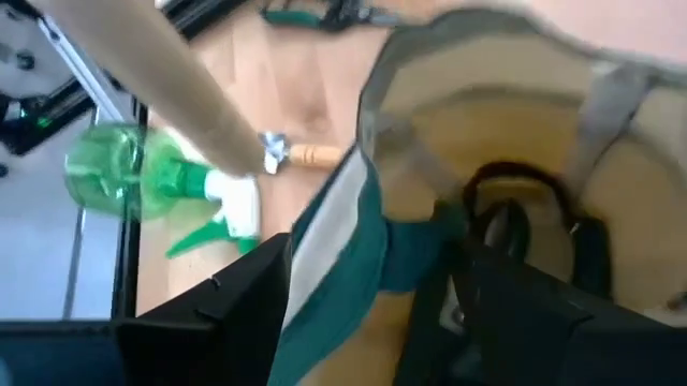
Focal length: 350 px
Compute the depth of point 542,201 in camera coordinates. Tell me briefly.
The z-distance from the camera to point 542,201 is 17.3 centimetres.
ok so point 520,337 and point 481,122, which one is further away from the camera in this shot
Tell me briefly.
Looking at point 520,337 and point 481,122, the one further back is point 481,122.
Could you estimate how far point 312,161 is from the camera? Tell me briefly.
Point 312,161 has a depth from the camera of 27.0 centimetres.
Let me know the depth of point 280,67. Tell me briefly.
From where the picture was taken, point 280,67 is about 33.7 centimetres away.
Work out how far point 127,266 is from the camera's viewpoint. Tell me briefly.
The estimated depth of point 127,266 from the camera is 34.5 centimetres.
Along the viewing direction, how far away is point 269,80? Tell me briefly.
Measured from the camera, point 269,80 is 33.6 centimetres away.
